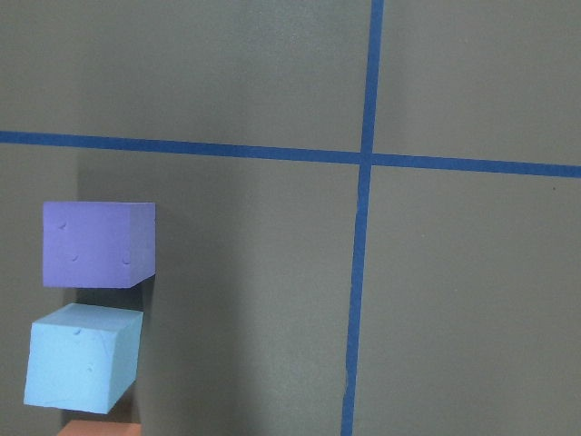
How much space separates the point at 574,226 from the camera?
1.192ft

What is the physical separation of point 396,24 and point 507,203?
0.179 metres

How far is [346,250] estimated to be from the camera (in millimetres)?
359

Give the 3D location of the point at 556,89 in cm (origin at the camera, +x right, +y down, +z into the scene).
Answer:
(22.8, -10.9, 35.8)

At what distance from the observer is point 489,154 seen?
0.359 metres

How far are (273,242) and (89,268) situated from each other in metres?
0.143

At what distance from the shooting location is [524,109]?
14.09 inches

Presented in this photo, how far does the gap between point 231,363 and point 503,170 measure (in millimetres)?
287

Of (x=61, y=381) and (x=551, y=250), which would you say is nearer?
(x=61, y=381)

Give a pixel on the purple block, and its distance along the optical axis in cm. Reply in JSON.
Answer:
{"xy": [98, 242], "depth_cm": 29.4}

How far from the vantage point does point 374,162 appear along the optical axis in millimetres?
357

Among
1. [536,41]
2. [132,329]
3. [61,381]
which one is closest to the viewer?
[61,381]

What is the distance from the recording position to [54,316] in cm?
31.3

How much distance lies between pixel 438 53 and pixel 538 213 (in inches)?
6.42

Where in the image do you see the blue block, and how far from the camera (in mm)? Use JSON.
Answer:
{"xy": [81, 358], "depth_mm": 294}

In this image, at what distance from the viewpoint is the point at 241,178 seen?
355 mm

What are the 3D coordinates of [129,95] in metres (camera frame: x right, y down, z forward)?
(-0.135, -0.101, 0.349)

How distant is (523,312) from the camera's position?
366 mm
